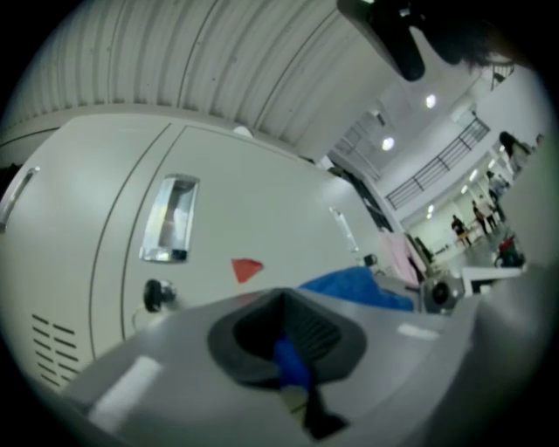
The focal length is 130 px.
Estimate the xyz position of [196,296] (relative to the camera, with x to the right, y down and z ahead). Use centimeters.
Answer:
(-6.6, 5.9, 8.7)

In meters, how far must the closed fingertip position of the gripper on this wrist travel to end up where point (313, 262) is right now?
0.07

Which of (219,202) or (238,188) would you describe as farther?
(238,188)

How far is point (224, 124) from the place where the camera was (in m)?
0.91

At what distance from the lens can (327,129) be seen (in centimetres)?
99.8

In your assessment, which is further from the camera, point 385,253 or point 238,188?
point 385,253

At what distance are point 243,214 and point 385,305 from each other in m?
0.16

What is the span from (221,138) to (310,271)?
0.897 feet

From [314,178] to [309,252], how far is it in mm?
215

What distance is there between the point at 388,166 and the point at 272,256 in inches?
221.39

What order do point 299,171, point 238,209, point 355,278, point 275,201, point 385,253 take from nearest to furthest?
point 355,278 < point 238,209 < point 275,201 < point 299,171 < point 385,253

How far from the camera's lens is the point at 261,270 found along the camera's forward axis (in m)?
0.13

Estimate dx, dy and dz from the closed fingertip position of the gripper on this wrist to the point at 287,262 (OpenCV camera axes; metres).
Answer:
(0.001, -0.008, 0.040)

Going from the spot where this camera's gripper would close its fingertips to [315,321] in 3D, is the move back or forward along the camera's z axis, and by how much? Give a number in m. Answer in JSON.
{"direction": "back", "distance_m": 0.044}

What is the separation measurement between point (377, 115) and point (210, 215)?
457.0cm

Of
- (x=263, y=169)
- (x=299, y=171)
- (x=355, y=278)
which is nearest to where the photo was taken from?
(x=355, y=278)

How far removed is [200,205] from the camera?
0.13 meters

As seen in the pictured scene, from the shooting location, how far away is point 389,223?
3516 mm

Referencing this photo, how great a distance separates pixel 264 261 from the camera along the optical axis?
0.446 feet

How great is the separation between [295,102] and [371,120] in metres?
3.39

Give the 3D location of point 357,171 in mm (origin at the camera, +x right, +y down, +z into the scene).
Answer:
(2522, -1693, 3756)

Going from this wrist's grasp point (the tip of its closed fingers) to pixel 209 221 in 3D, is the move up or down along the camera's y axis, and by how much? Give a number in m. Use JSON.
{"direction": "up", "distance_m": 0.056}

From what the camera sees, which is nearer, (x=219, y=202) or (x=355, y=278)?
(x=355, y=278)

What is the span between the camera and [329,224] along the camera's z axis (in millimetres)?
240

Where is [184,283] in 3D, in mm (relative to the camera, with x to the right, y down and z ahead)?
(-77, 48, 87)

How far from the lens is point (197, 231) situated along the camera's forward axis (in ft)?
0.38

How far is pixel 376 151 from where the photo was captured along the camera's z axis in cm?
346.3
